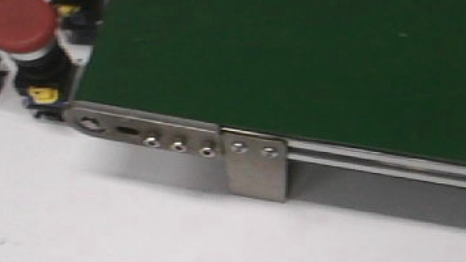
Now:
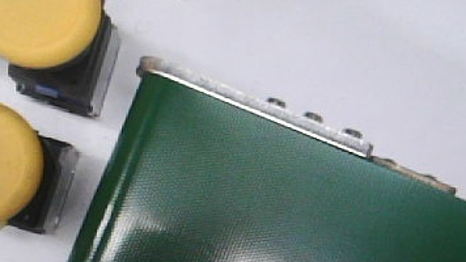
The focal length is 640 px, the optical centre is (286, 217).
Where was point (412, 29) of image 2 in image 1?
out of view
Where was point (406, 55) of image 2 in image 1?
out of view
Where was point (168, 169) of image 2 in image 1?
out of view
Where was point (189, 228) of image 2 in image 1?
out of view
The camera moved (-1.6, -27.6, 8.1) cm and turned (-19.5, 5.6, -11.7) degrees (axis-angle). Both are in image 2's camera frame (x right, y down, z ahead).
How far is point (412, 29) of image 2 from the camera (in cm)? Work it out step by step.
Same point in image 1: out of view, so can't triangulate
Depth by eye ~ 29.2 cm
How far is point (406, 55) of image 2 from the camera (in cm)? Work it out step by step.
Same point in image 1: out of view, so can't triangulate
Depth by eye ~ 29.1 cm
